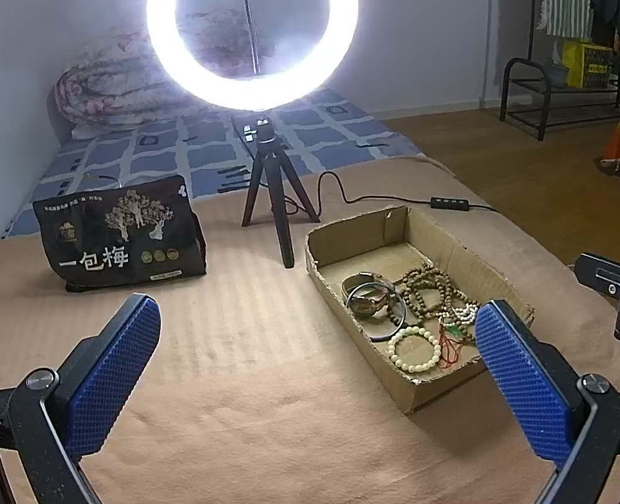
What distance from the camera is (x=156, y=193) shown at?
470 mm

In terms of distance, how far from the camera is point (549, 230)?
3.560ft

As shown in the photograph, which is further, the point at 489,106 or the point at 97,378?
the point at 489,106

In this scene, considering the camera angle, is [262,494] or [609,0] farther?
[609,0]

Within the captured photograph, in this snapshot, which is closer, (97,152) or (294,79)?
(294,79)

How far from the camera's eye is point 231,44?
1.048 meters

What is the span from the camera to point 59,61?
102.9cm

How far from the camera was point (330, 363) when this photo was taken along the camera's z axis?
1.346 ft

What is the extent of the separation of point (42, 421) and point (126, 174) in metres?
0.903

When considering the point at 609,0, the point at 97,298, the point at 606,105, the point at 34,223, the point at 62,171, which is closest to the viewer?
the point at 97,298

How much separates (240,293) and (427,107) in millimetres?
1865

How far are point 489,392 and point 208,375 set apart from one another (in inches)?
11.89

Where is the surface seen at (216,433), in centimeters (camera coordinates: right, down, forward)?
(-9.2, 18.4, 34.5)

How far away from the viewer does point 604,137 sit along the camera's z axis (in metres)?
1.665

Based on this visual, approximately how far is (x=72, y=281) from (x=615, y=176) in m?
1.960

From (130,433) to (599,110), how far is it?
10.022 feet

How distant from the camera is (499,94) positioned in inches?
80.71

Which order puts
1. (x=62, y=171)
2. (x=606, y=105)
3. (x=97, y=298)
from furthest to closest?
(x=606, y=105)
(x=62, y=171)
(x=97, y=298)

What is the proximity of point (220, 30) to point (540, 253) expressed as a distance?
107.6cm

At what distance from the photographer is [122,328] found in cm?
9.6

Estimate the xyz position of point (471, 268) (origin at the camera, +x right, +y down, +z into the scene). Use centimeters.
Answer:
(20.0, 2.6, 44.8)

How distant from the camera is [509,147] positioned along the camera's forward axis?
1.593 meters

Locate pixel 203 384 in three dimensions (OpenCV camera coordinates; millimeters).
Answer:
(-114, 148, 391)
